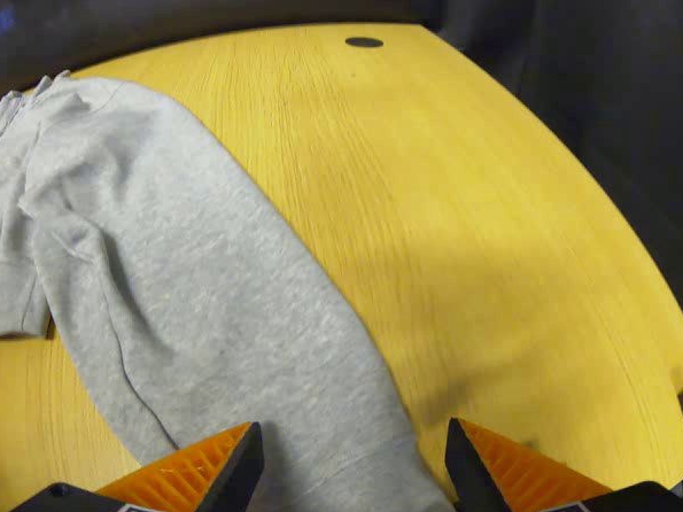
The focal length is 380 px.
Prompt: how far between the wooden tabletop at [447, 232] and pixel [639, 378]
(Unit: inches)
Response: 6.7

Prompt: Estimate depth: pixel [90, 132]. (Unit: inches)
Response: 10.5

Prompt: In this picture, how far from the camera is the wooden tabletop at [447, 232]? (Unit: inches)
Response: 8.9

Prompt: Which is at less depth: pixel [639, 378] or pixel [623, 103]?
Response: pixel [639, 378]

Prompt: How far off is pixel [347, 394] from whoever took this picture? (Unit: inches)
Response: 6.3

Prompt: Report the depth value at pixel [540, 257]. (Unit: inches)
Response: 8.5

